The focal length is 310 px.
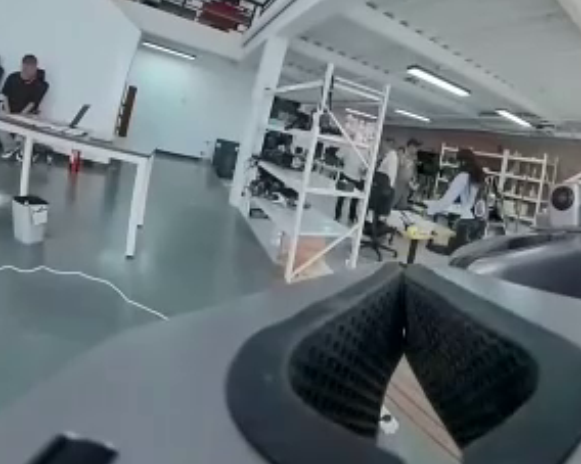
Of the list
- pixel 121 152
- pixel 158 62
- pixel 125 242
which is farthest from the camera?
pixel 158 62

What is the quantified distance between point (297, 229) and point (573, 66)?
11.855ft

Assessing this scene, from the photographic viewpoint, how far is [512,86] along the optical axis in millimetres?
3545

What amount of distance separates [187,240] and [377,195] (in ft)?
6.49

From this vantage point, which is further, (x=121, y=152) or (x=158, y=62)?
(x=158, y=62)

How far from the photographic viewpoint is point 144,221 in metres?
3.17

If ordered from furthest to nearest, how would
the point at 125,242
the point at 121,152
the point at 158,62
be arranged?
the point at 158,62, the point at 125,242, the point at 121,152

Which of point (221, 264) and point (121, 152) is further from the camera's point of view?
point (221, 264)

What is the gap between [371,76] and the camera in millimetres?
4815

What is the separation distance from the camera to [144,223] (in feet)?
10.25

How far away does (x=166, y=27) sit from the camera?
5.03 metres

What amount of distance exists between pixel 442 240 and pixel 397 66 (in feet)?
10.25

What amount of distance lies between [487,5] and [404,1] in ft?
2.77

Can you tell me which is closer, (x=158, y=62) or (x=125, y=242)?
(x=125, y=242)

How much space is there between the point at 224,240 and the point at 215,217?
70.8 centimetres

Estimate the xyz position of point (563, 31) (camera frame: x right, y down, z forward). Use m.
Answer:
(2.455, -1.709, 1.665)

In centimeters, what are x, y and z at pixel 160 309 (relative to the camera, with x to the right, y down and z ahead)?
(-74.6, 46.3, 192.8)

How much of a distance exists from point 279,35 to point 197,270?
3.03 m

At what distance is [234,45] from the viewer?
557.1cm

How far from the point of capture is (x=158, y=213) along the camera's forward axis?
11.455 feet

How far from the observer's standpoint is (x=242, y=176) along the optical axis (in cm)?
430.7

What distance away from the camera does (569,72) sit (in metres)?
2.40

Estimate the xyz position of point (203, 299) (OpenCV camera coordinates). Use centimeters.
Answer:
(-55.0, 43.4, 214.2)
